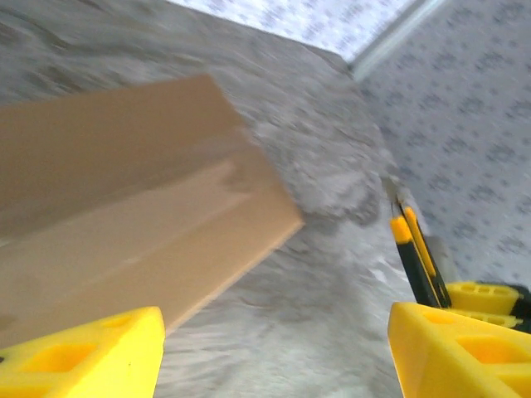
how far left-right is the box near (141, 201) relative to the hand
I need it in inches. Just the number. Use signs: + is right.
-2.7
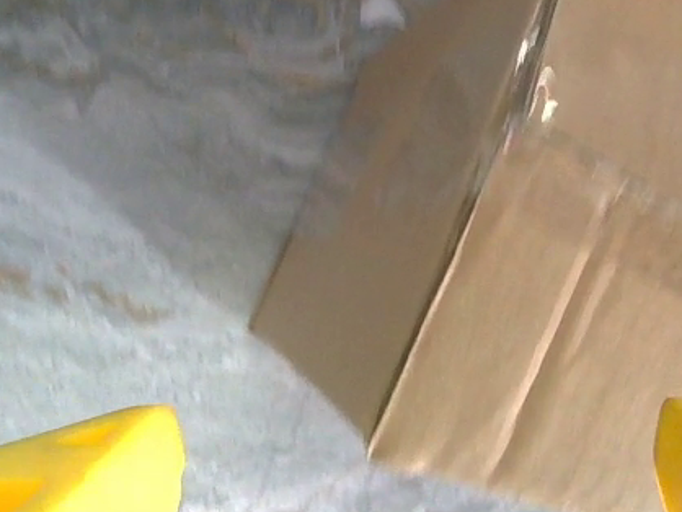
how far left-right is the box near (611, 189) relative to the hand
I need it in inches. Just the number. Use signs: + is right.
1.6
